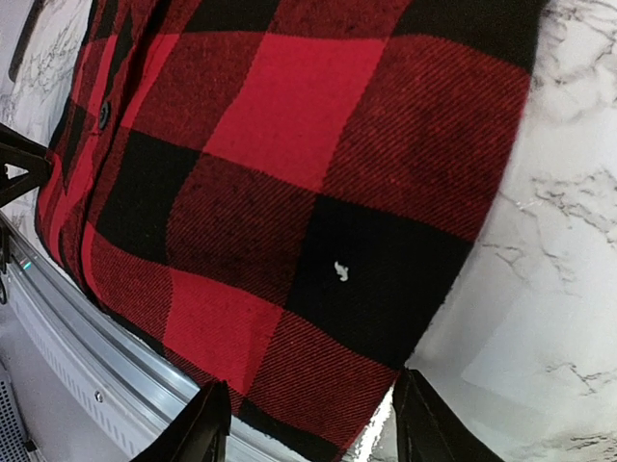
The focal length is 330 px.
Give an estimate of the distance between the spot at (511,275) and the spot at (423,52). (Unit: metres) Estimated: 0.068 m.
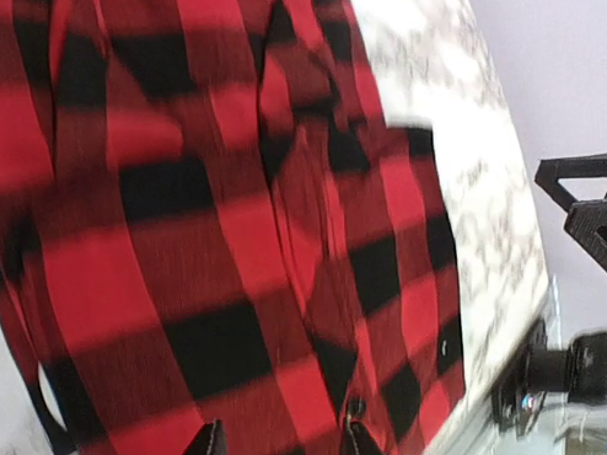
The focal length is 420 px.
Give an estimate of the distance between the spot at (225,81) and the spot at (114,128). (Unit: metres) Estimated: 0.068 m.
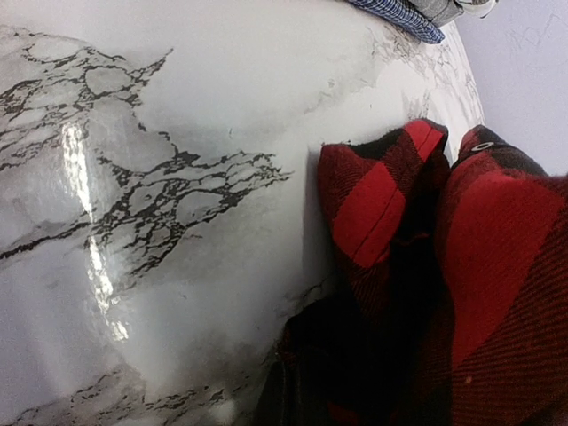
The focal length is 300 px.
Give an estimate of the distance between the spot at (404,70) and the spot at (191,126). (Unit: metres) Estimated: 0.181 m.
